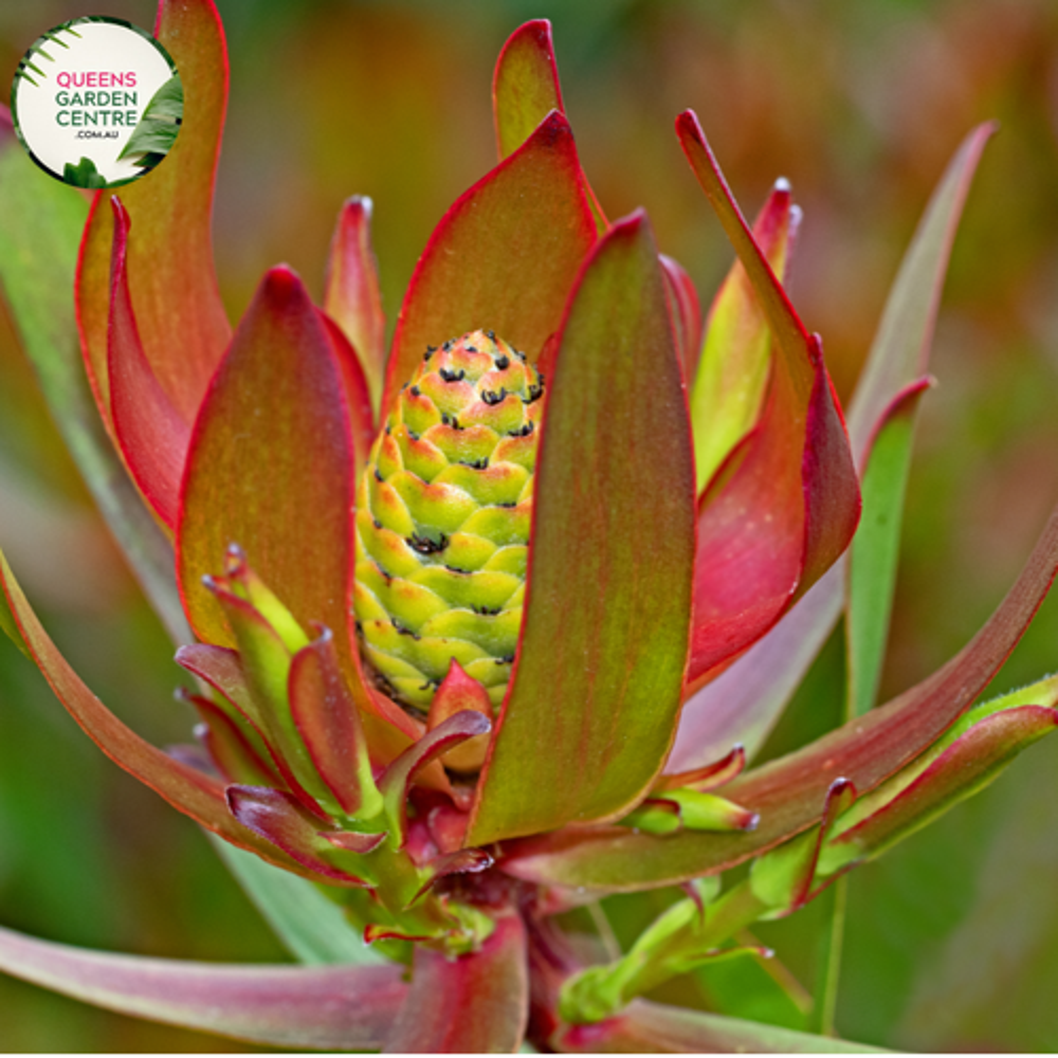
**Question:** How far off is the green leaf at (824, 602) from whoever took this picture? A rough figure will do.
**Answer:** 15 cm

